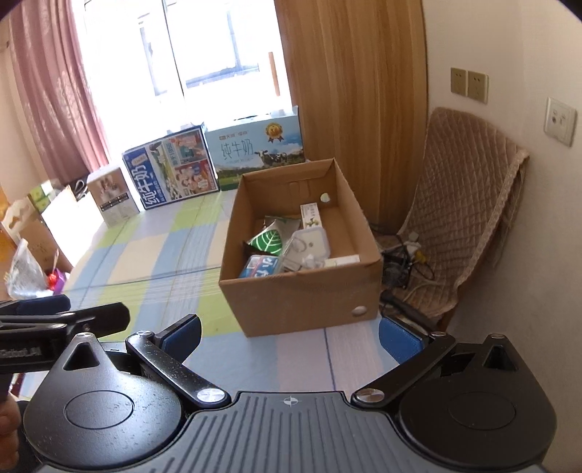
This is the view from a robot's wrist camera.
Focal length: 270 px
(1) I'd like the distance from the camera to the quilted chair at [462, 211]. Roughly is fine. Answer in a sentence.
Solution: The quilted chair at [462, 211] is at a depth of 0.68 metres.
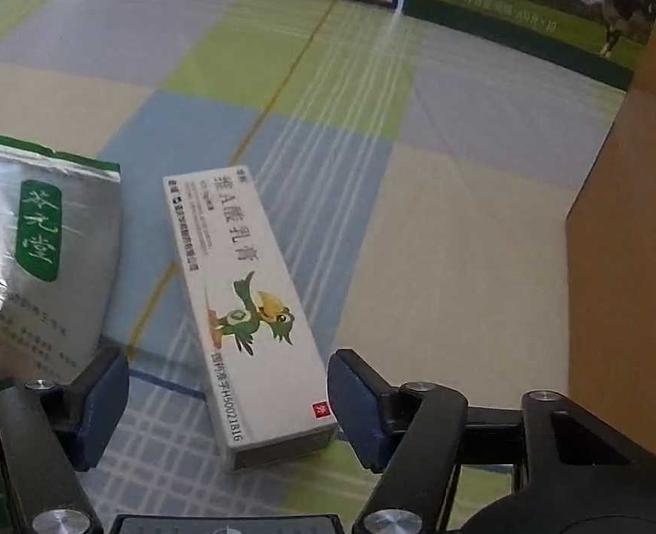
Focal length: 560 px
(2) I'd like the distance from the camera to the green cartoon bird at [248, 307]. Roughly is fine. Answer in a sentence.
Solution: The green cartoon bird at [248, 307] is at a depth of 0.20 metres.
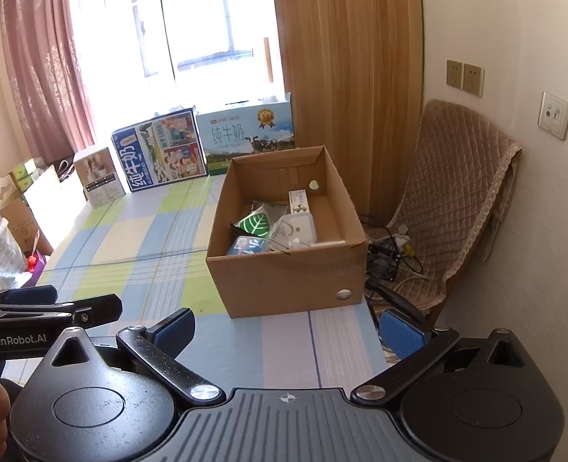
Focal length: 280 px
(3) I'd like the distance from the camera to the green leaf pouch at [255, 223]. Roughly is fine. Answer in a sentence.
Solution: The green leaf pouch at [255, 223] is at a depth of 0.52 metres.
